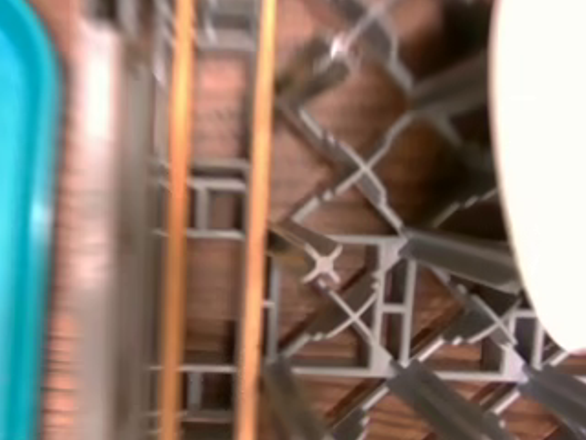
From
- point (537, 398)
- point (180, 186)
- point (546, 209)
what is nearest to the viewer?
point (546, 209)

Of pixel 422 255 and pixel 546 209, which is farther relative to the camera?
pixel 422 255

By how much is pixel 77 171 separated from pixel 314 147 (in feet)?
0.305

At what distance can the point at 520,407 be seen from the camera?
25.7cm

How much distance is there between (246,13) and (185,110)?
41mm

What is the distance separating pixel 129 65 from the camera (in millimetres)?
148

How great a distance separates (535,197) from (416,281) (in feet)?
0.333

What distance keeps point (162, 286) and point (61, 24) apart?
109 mm

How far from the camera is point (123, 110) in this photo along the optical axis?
14.2 centimetres

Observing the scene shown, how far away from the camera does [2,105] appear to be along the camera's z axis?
0.220 meters

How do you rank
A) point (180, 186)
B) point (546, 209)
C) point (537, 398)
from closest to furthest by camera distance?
point (546, 209)
point (180, 186)
point (537, 398)

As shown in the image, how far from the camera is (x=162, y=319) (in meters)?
0.220

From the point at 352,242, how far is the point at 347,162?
31 mm

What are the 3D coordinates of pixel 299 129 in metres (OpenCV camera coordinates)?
(0.001, -0.034, 0.231)

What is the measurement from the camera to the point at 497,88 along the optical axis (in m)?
0.145

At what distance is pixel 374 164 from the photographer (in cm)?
23.7

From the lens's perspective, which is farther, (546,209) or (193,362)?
(193,362)

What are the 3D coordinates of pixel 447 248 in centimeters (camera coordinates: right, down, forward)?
(4.9, 1.0, 20.7)

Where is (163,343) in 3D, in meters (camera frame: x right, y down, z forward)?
(-0.049, 0.047, 0.221)

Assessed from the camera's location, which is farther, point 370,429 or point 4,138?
point 370,429

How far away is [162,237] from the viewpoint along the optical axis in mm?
219

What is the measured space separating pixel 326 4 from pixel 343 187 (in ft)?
0.220

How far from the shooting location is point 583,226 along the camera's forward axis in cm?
14.8
